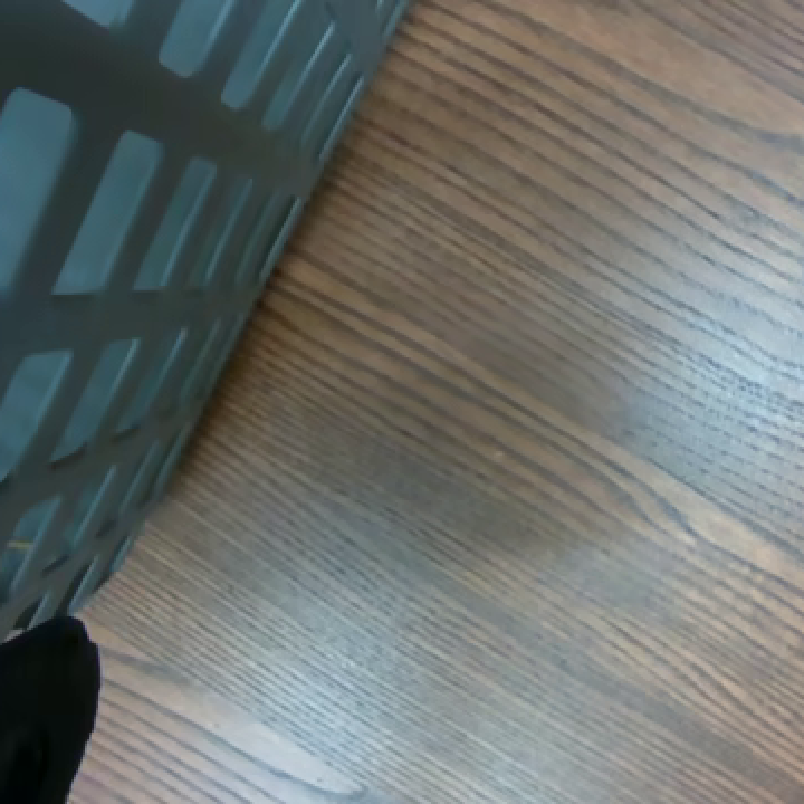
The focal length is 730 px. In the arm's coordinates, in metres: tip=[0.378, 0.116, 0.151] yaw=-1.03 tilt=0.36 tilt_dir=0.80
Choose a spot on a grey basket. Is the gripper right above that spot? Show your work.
Grey basket: at (112, 112)
Spot straight below the gripper: (510, 453)
Gap right in the image ≈ -0.050 m
Gap up in the image ≈ 0.072 m
Image right, in the arm's axes = (cos(yaw), sin(yaw)) = (cos(-1.03), sin(-1.03)) = (0.515, -0.857)
Image up, in the arm's axes = (-sin(yaw), cos(yaw)) = (0.857, 0.515)
Move = gap right × image right + gap up × image up = -0.050 × (0.515, -0.857) + 0.072 × (0.857, 0.515) = (0.036, 0.080) m
Target = tip + move = (0.378, 0.116) + (0.036, 0.080) = (0.414, 0.196) m
Distance to move = √(0.036² + 0.080²) = 0.088 m
Lined up (within 0.02 m)? 0.088 ≥ 0.02, so no
